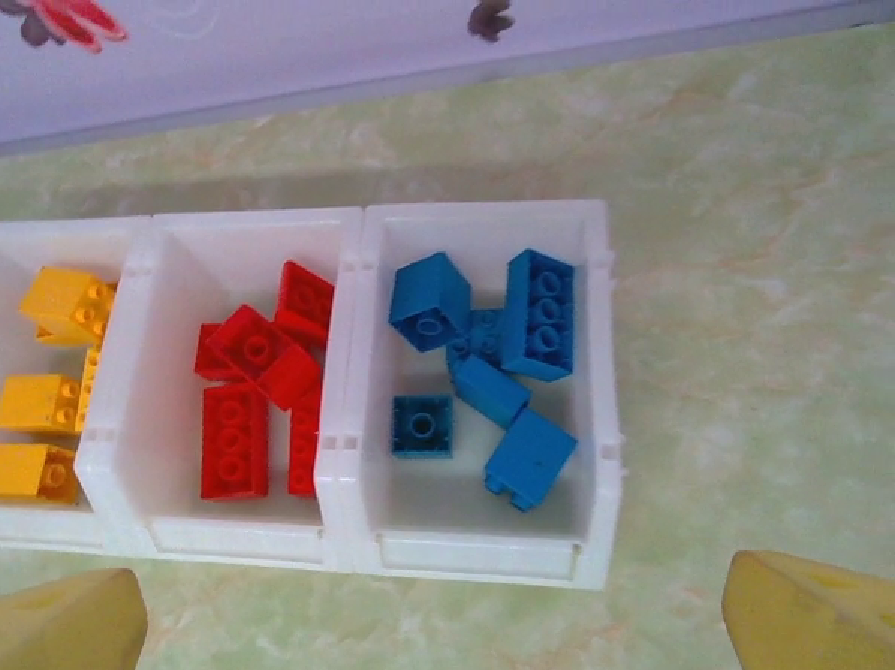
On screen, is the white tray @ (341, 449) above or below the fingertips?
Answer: above
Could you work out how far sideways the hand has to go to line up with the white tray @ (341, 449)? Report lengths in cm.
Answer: left: 3.7
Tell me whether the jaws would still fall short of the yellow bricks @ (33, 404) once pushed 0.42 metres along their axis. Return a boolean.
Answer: false
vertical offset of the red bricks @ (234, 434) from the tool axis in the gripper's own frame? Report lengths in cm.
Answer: down: 10.6
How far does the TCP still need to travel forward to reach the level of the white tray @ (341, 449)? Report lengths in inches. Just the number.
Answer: 5.9
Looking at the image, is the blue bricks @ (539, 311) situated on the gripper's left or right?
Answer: right
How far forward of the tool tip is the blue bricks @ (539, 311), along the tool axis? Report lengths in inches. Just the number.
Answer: 8.5
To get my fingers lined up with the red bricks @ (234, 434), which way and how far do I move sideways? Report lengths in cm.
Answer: left: 10.8
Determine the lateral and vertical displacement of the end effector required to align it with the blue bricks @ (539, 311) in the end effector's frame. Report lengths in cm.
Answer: right: 6.0, then down: 3.2
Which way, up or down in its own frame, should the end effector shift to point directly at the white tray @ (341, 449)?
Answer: down
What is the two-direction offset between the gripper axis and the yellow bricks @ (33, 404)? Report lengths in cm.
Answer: left: 23.3, then down: 9.7
